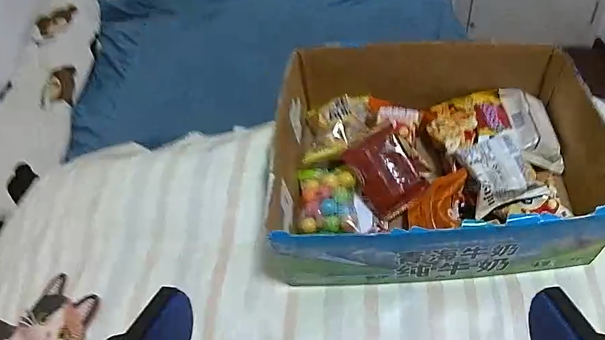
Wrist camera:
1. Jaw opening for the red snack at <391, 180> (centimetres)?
Roughly 6.3 cm.
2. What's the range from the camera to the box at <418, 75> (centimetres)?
I'd say 51.1 cm.
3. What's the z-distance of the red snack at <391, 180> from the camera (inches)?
I'd say 17.2 in.
